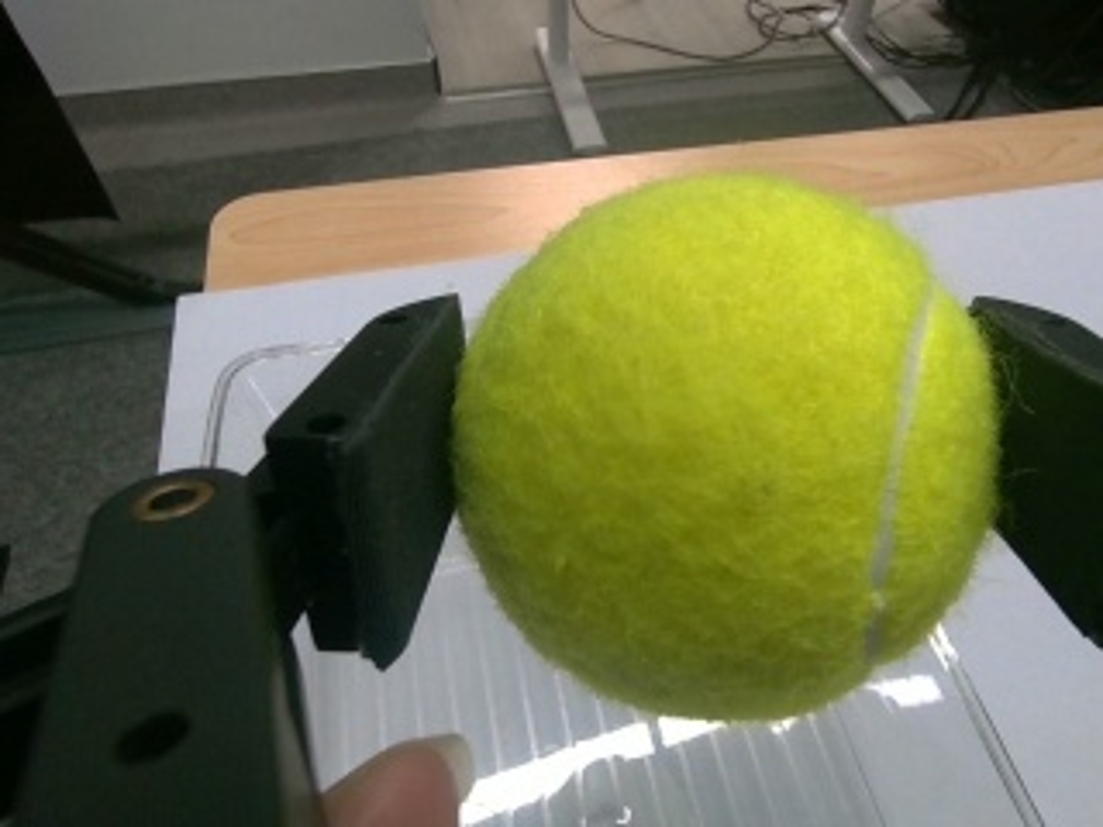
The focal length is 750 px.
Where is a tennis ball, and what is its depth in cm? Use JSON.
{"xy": [722, 415], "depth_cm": 6.1}
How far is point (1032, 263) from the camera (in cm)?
37.9
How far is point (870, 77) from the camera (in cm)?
186.2
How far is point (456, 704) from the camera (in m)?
0.22
